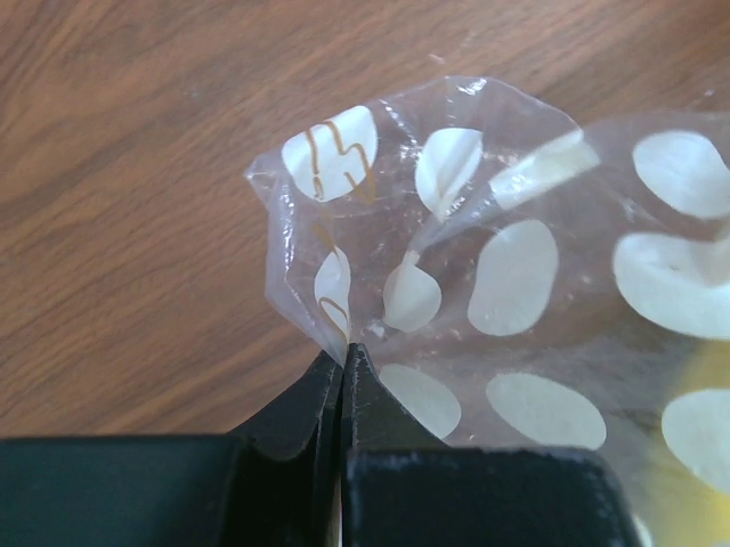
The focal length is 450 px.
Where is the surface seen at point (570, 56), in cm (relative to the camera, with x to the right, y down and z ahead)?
(7.1, -7.9, 15.7)

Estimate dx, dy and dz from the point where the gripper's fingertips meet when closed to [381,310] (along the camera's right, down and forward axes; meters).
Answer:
(0.012, -0.011, 0.038)

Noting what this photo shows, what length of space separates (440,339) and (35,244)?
0.602 ft

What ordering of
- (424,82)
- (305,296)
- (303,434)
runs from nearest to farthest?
1. (303,434)
2. (424,82)
3. (305,296)

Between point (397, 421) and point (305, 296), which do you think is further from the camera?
point (305, 296)

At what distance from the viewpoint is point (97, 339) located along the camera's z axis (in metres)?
0.21

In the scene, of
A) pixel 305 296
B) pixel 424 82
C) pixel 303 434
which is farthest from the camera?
pixel 305 296

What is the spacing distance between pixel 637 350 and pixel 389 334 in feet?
0.33

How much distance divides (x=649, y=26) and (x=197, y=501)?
193mm

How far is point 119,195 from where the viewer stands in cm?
18.6

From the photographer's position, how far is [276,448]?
6.5 centimetres

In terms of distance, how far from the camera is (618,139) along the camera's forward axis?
166 mm

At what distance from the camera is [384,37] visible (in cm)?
16.1

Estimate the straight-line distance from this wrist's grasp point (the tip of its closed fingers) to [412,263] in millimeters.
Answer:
51

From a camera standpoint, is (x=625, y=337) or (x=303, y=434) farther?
(x=625, y=337)

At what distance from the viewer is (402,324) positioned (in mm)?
186

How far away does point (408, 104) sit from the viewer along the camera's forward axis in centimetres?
16.8

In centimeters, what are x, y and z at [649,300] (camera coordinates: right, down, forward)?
(10.7, 0.9, 17.0)

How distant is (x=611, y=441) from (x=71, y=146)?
0.25 metres

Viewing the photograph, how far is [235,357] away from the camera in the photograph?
202mm

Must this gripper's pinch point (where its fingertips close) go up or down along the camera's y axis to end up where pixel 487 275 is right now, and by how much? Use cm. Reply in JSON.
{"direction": "up", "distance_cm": 2.5}

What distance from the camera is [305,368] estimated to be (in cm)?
20.0

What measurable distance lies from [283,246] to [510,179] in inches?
3.73

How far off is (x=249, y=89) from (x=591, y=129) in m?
0.13

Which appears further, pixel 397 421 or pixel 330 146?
pixel 330 146

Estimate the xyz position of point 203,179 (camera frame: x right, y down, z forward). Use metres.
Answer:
(-0.069, -0.040, 0.181)

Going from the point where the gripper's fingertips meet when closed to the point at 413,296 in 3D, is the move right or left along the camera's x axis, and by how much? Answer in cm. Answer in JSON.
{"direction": "right", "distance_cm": 2.5}
